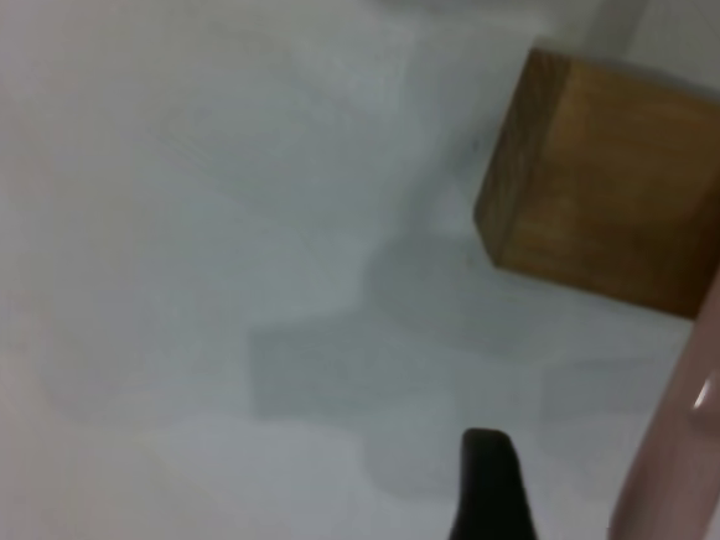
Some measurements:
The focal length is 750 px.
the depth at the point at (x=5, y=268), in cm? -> 15.5 cm
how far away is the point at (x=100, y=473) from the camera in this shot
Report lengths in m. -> 0.170 m
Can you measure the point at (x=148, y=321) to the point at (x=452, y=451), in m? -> 0.072 m
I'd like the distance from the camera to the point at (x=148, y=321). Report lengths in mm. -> 158 mm
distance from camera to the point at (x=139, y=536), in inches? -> 6.9 in
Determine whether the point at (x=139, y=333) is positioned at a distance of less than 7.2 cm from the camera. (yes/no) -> no
